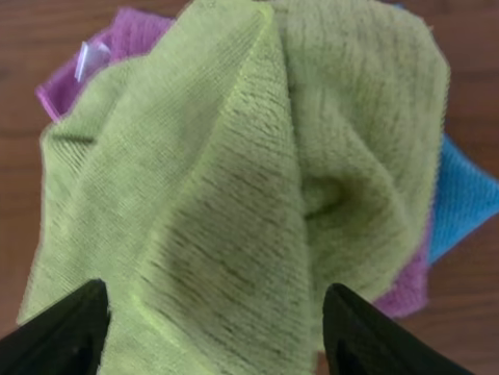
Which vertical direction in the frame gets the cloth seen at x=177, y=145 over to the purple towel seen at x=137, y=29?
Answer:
Up
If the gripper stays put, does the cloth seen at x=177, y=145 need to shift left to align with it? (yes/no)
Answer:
No
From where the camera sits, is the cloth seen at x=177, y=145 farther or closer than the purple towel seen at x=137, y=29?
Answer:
Closer
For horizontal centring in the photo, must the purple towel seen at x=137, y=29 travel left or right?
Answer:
Right
